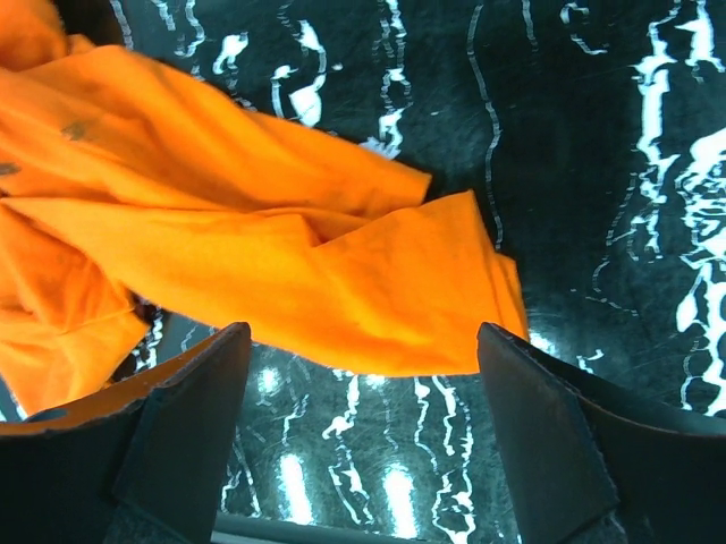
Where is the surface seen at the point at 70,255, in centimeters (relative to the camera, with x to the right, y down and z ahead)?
(-17.4, -1.3, 25.8)

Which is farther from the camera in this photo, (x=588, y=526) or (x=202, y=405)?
(x=202, y=405)

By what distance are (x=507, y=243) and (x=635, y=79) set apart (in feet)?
0.260

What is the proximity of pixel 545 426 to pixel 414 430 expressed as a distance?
162mm

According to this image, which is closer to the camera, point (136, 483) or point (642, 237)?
point (136, 483)

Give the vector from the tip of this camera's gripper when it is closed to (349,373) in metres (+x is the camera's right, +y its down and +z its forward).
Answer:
(-0.008, 0.034, 0.098)

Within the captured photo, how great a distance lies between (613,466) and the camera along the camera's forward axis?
0.066 m

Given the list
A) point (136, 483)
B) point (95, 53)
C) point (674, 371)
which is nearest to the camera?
point (136, 483)

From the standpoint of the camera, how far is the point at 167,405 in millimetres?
86

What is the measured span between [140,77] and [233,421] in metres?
0.183

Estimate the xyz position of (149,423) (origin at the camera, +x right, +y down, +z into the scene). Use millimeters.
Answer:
(-39, 26, 79)

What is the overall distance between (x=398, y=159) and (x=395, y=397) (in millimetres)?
126

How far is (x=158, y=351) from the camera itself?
29.0cm

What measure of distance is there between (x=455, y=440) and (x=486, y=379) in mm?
116

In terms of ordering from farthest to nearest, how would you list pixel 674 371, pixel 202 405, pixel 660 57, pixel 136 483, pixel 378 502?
pixel 378 502 → pixel 674 371 → pixel 660 57 → pixel 202 405 → pixel 136 483

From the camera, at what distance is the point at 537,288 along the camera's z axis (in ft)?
0.664

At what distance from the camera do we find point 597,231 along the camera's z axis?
7.39 inches

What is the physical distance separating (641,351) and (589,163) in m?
0.087

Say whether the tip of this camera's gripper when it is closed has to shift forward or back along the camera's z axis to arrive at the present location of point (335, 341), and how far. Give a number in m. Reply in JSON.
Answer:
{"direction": "forward", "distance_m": 0.071}

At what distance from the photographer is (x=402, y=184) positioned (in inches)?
7.88

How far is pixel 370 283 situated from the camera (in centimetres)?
20.9

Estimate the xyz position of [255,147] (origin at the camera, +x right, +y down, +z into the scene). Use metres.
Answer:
(-0.055, -0.063, 0.218)

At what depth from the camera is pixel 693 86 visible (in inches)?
6.44

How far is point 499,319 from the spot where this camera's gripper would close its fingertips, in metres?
0.079

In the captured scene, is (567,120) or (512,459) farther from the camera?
(567,120)

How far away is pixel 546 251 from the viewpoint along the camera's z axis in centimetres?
19.7

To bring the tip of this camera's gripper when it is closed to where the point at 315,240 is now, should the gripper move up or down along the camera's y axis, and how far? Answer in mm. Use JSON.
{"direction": "up", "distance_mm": 36}
